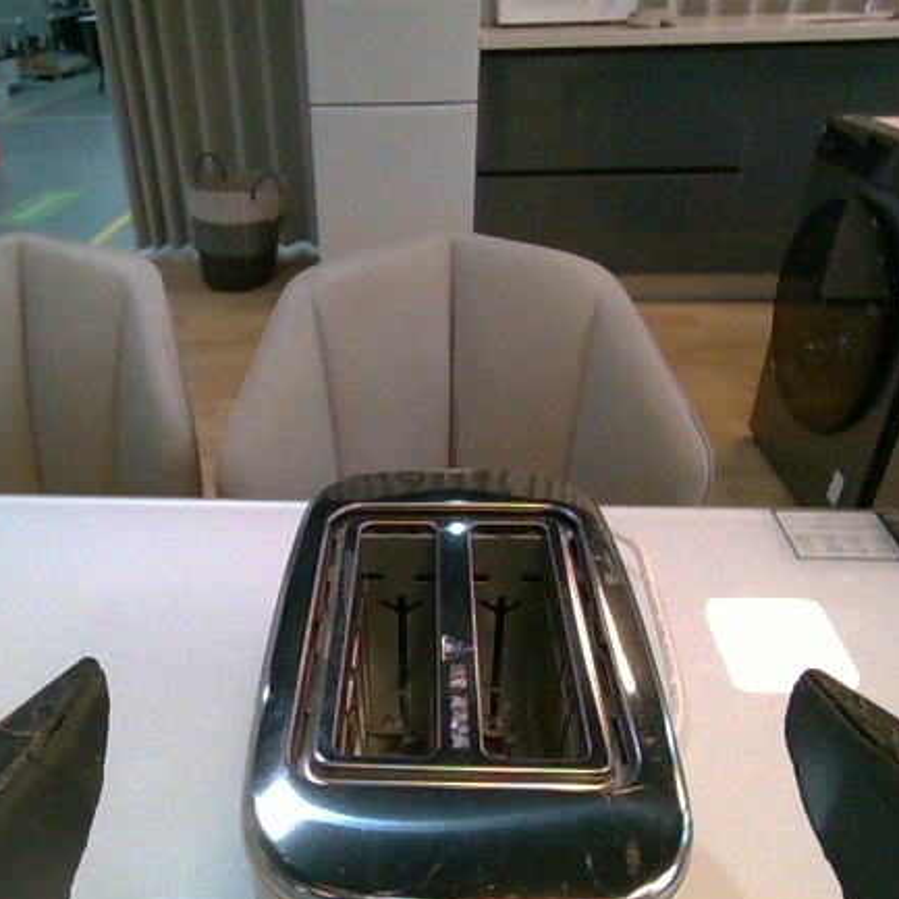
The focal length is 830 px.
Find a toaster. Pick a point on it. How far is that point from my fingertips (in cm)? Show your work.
Where the fingertips would meet: at (442, 693), depth ≈ 10.0 cm
Toaster: at (461, 833), depth ≈ 25.9 cm
Forward = object depth - fingertip depth = 25.9 - 10.0 = 15.9 cm
Right of the fingertips ≈ 1.9 cm
Down from the fingertips ≈ 8.0 cm
Total distance = √(forward² + right² + down²) = √(15.9² + 1.9² + 8.0²) = 17.9 cm
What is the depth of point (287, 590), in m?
0.367
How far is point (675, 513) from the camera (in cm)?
76.2
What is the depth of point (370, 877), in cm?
25.0
